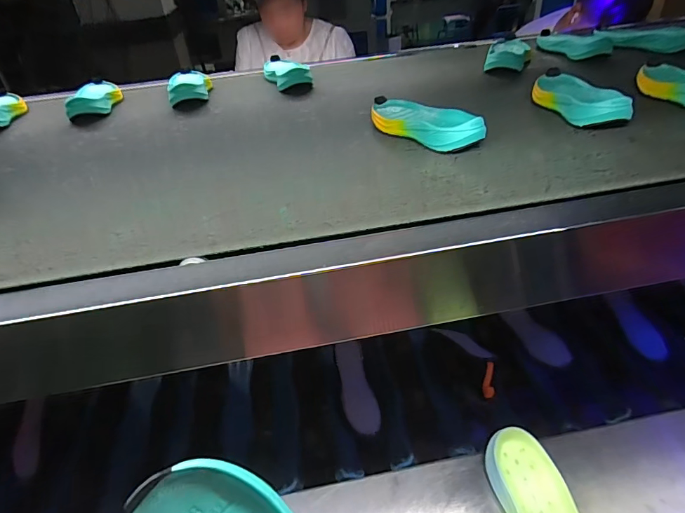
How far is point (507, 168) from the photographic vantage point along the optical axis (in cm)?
49.2

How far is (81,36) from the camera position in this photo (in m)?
1.62

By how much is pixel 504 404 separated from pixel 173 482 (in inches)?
25.77

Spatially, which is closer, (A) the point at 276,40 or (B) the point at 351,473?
(B) the point at 351,473

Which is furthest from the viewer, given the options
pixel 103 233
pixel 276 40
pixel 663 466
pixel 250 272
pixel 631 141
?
pixel 276 40

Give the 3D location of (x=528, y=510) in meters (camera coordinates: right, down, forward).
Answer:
(0.249, 0.340, 0.549)

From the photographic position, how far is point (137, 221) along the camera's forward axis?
1.511ft

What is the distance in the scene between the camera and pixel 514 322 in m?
0.85

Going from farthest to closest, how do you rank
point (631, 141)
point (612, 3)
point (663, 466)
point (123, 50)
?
point (123, 50), point (612, 3), point (663, 466), point (631, 141)

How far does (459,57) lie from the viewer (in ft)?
3.03

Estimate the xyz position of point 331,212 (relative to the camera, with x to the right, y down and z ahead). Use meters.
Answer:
(-0.012, -0.047, 0.436)

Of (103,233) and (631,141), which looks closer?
(103,233)

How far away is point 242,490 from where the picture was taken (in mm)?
229

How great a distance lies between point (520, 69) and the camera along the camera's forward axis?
79.1cm

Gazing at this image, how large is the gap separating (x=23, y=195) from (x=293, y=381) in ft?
1.77

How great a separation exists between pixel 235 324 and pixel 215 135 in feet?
1.11

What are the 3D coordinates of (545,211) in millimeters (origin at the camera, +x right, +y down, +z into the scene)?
(198, -44, 401)

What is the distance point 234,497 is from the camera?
22.8 centimetres

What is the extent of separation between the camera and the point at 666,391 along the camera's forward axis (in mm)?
788

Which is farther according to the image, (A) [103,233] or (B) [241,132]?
(B) [241,132]

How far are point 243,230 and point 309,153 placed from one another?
0.643ft

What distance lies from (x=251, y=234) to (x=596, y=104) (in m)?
0.48

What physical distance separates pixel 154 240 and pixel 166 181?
0.14 meters
